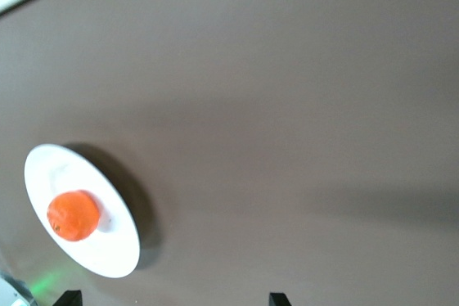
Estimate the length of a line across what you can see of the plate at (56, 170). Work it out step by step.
Physical size ≈ 22.5 cm
Edges: (33, 150), (130, 272)
Size in the image = √((130 − 33)² + (272 − 150)²) = 156 px
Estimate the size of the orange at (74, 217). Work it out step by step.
Physical size ≈ 7.2 cm
Edges: (62, 193), (85, 238)
Size in the image = √((85 − 62)² + (238 − 193)²) = 51 px
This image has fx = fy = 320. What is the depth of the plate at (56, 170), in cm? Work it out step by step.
Depth = focal length × physical size ÷ size in the image = 320 × 22.5 ÷ 156 = 46.2 cm
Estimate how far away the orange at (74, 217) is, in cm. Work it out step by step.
Depth = focal length × physical size ÷ size in the image = 320 × 7.2 ÷ 51 = 45.2 cm
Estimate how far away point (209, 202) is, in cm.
36.5
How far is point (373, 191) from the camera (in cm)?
26.5
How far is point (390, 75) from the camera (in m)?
0.222
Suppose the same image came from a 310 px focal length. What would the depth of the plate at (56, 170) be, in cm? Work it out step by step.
Depth = focal length × physical size ÷ size in the image = 310 × 22.5 ÷ 156 = 44.7 cm
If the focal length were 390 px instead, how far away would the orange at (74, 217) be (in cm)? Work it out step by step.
Depth = focal length × physical size ÷ size in the image = 390 × 7.2 ÷ 51 = 55.1 cm
